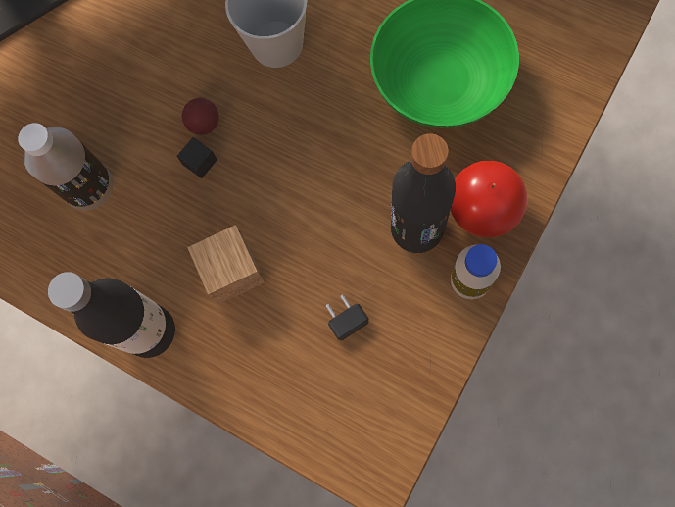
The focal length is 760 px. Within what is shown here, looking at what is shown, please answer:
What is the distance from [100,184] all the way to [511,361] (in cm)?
97.8

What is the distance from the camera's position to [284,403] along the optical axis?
0.82 m

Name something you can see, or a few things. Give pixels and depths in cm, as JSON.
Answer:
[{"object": "bottle", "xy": [114, 314], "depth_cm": 68.4}, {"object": "ball", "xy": [200, 116], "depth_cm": 86.2}, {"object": "block", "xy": [225, 265], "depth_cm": 80.1}]

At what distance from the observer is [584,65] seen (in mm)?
895

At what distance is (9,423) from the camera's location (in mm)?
1578

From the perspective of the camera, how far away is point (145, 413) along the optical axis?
1.57m

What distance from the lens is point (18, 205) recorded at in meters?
0.89

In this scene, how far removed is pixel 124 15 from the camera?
0.95 meters

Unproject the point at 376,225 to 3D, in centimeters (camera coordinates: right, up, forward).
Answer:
(4.4, 3.2, 86.2)

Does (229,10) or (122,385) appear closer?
(229,10)

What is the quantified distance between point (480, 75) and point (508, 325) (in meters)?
0.79

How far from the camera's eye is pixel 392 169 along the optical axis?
877mm

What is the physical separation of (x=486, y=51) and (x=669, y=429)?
96.9cm

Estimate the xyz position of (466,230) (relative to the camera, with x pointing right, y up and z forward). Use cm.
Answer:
(13.8, 2.4, 81.9)

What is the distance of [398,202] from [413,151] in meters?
0.09

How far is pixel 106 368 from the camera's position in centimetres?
159.4

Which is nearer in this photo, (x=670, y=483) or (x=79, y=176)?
(x=79, y=176)
